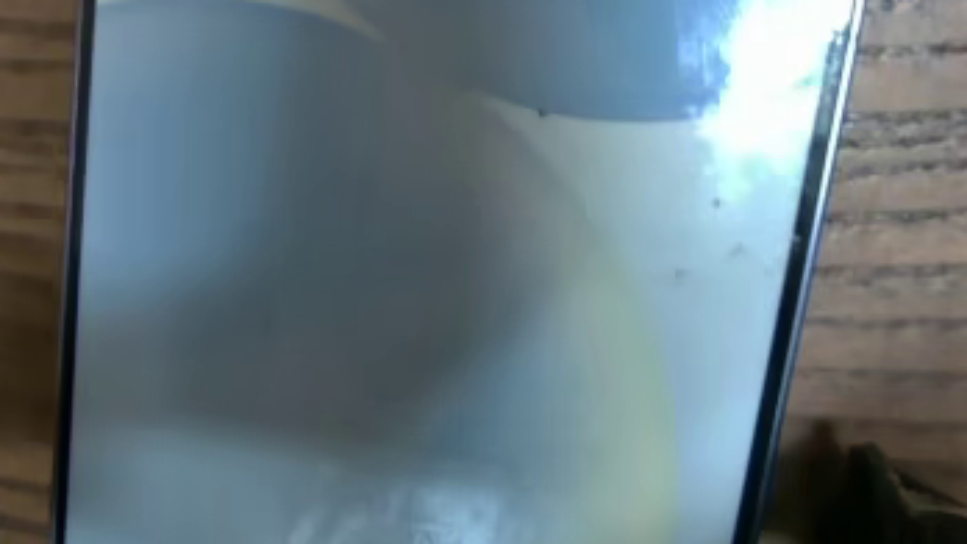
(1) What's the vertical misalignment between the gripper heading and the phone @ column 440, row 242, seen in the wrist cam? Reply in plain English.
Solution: 27 millimetres up in the tool frame.
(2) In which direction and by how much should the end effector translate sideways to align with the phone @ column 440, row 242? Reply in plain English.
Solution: I'd say 4 millimetres to the right.
